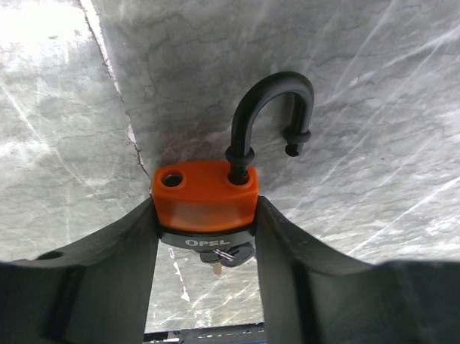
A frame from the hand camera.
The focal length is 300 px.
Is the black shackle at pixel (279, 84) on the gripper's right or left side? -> Right
